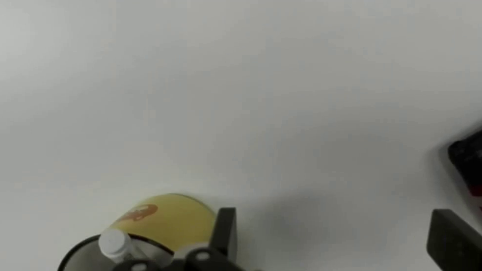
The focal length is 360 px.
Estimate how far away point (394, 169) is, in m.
0.270
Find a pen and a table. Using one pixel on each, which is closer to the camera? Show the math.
Pen: pixel (114, 243), depth ≈ 19.9 cm
Table: pixel (6, 44), depth ≈ 26.7 cm
Depths: 19.9 < 26.7
Closer to the camera: pen
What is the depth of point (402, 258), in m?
0.293
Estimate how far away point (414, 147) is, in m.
0.263
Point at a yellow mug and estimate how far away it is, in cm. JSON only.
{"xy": [174, 218], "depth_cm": 24.7}
